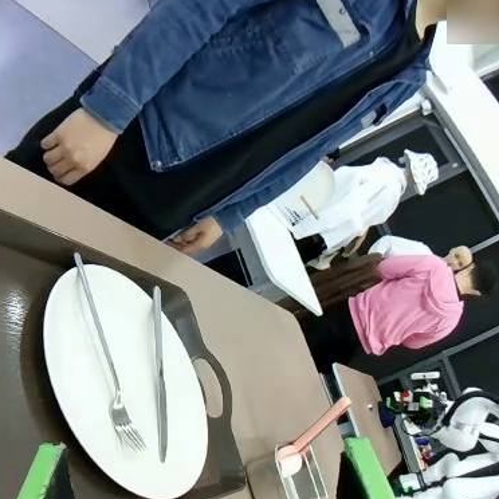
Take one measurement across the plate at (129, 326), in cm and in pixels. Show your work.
Real size ≈ 25.1 cm
Opposite edges: (68, 270), (181, 495)
Size in pixels = sqrt((181 - 68)^2 + (495 - 270)^2) = 252 px
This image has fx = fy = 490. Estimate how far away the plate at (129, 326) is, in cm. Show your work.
Depth = focal length * real size / size in pixels = 490 * 25.1 / 252 = 48.8 cm
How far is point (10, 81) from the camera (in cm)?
204.5
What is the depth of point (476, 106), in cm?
376.0
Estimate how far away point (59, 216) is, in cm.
53.6
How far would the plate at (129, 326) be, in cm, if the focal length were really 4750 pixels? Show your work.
Depth = focal length * real size / size in pixels = 4750 * 25.1 / 252 = 473.1 cm
